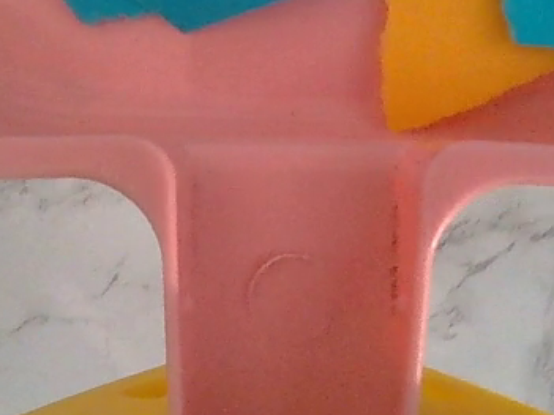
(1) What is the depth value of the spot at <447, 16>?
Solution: 3.5in.
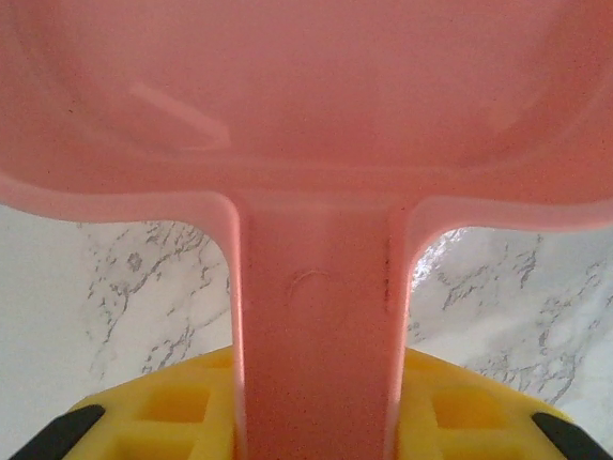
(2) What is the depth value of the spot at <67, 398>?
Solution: 5.5in.
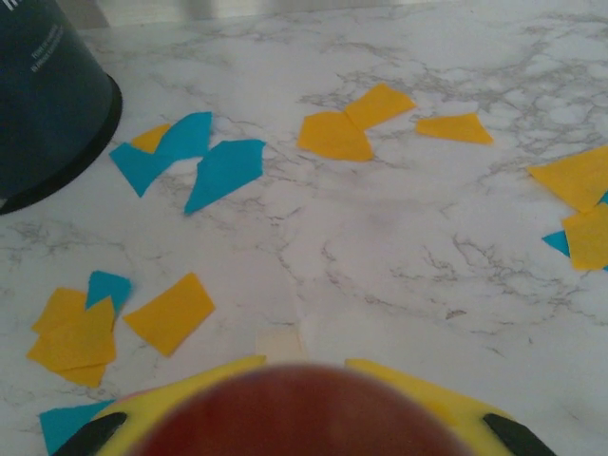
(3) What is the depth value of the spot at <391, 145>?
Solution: 13.6in.
